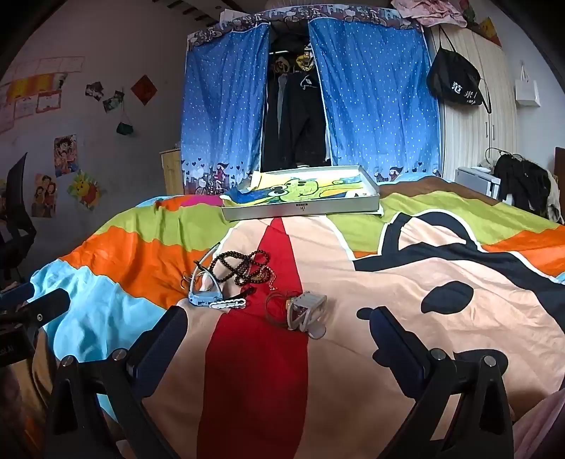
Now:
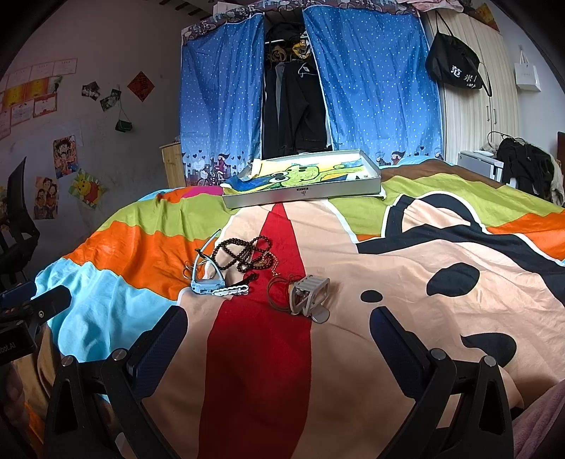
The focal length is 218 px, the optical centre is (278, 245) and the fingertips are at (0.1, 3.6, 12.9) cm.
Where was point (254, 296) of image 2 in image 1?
[251, 310]
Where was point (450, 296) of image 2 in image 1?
[443, 313]
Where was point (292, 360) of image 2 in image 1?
[289, 375]
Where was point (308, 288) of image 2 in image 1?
[305, 305]
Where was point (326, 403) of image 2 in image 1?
[321, 416]
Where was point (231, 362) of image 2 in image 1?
[229, 375]
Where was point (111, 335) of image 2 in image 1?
[108, 343]
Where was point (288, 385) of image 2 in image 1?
[285, 398]
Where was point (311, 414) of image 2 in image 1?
[307, 427]
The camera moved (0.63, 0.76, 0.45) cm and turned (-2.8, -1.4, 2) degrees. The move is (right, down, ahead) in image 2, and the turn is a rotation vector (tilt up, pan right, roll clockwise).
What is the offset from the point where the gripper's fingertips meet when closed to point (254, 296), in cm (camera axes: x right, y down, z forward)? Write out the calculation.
Same point in image 1: (251, 310)
Lens distortion: small
With the camera's turn undone = (251, 310) rotated by (2.8, 1.4, -2) degrees = (259, 299)
Shift in x = 259 - 254 = 5 px, too small to triangulate
Estimated depth ≈ 32.2 cm
Right of the camera ≈ -3.7 cm
Down from the camera ≈ 7.7 cm
Offset = (right, down, depth) - fingertips = (-3.7, 7.7, 32.2) - (0.1, 3.6, 12.9) = (-3.8, 4.1, 19.3) cm
Between the fingers? no
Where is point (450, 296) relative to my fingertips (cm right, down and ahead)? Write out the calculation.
Same point in image 1: (443, 313)
Lens distortion: too large to triangulate
Estimated depth ≈ 23.2 cm
Right of the camera ≈ 24.4 cm
Down from the camera ≈ 7.2 cm
Offset = (right, down, depth) - fingertips = (24.4, 7.2, 23.2) - (0.1, 3.6, 12.9) = (24.3, 3.6, 10.3) cm
Between the fingers? no
